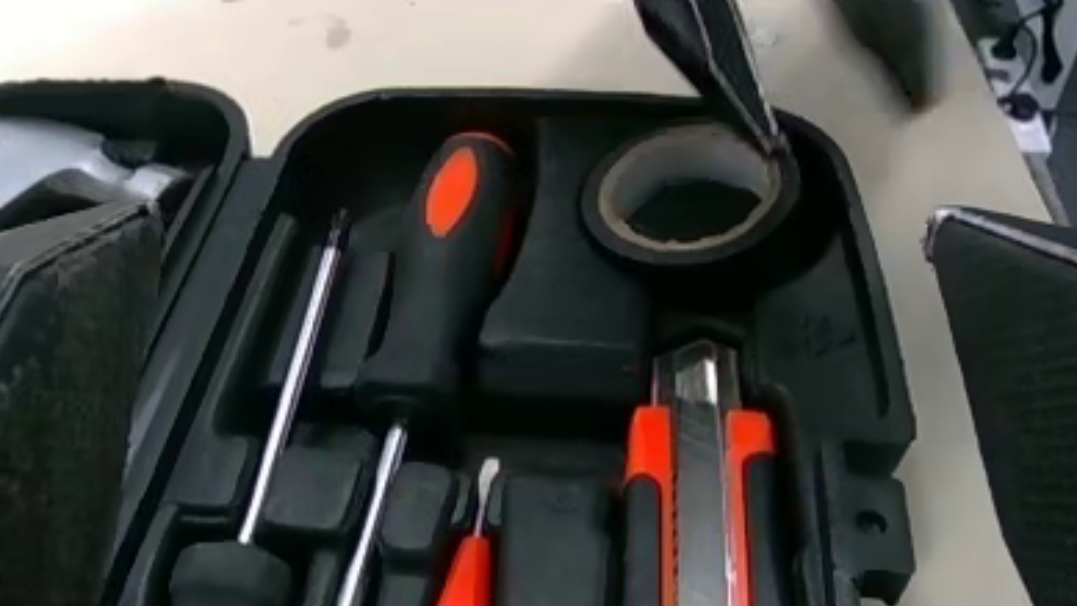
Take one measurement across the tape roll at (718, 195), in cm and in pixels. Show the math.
True size ≈ 4.9 cm
Opposite edges: (585, 195), (798, 195)
Size in pixels = 798 − 585 = 213 px
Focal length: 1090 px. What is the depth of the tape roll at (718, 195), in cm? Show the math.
Depth = focal length × true size ÷ size in pixels = 1090 × 4.9 ÷ 213 = 25.1 cm
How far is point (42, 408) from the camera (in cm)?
7.2
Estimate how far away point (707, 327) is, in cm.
23.6
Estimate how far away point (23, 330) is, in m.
0.070
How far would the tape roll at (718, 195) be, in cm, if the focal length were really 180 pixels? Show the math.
Depth = focal length × true size ÷ size in pixels = 180 × 4.9 ÷ 213 = 4.1 cm
